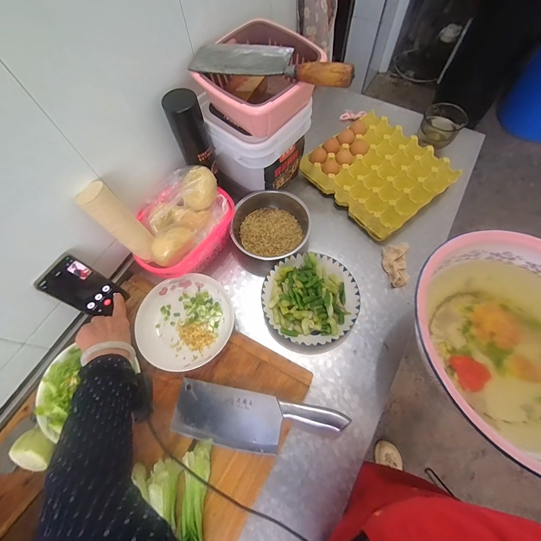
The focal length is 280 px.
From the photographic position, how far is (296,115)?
1.884 ft

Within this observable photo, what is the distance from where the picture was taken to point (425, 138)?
2.498 ft

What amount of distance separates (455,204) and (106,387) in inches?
33.29

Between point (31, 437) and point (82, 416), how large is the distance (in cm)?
26.6

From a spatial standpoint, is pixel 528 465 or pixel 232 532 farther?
pixel 232 532

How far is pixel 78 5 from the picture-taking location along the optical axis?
1.649 ft

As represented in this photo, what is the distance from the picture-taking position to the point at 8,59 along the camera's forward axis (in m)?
0.47

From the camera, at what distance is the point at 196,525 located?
43.9 cm

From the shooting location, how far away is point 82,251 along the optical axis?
1.715ft

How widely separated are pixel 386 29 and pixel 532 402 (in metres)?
2.35

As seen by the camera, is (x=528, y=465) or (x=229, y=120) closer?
(x=528, y=465)

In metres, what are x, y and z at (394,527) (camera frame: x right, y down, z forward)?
(0.091, 0.190, 0.208)

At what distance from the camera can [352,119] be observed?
0.84m

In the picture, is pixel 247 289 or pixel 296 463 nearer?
pixel 296 463

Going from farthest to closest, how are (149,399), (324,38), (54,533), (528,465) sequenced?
(324,38) > (149,399) > (528,465) > (54,533)

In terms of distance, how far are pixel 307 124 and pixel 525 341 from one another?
570 millimetres

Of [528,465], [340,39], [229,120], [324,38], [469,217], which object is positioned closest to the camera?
[528,465]

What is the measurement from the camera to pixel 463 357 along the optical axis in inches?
17.10

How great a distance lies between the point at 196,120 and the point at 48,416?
60.3 centimetres

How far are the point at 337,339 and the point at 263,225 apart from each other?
31.0 centimetres

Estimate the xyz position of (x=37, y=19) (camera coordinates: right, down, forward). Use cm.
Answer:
(-40.0, -43.0, 48.3)

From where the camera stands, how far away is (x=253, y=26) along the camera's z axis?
555mm

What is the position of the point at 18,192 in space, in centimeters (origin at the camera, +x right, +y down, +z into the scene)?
(-47.2, -14.6, 52.6)
